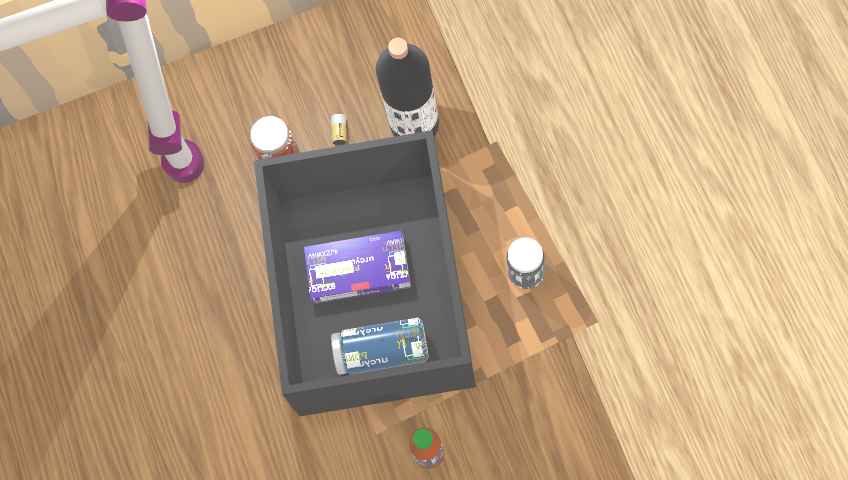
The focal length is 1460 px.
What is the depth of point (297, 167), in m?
2.448
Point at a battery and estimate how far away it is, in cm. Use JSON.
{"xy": [338, 129], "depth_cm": 258.8}
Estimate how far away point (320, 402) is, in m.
2.383
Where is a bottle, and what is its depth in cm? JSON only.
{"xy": [426, 447], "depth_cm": 229.4}
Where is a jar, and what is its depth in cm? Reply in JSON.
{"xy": [525, 263], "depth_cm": 240.0}
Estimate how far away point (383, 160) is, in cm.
247.5
